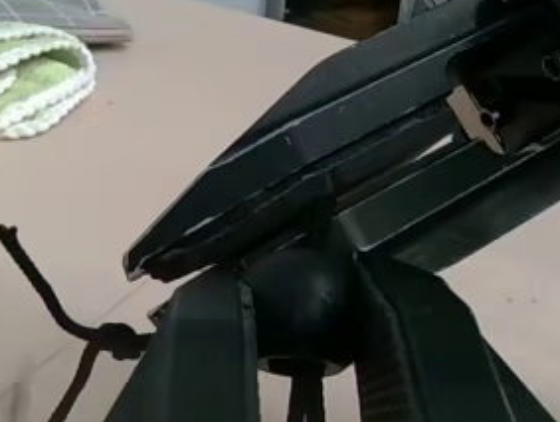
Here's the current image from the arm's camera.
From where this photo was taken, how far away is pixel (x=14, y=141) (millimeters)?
458 millimeters
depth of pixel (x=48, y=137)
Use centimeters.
46.5 centimeters
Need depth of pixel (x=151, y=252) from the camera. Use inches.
4.0 inches
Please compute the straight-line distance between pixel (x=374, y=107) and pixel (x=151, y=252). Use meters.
0.036 meters
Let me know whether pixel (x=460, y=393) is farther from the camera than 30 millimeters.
yes
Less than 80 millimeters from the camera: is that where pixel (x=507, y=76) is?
no
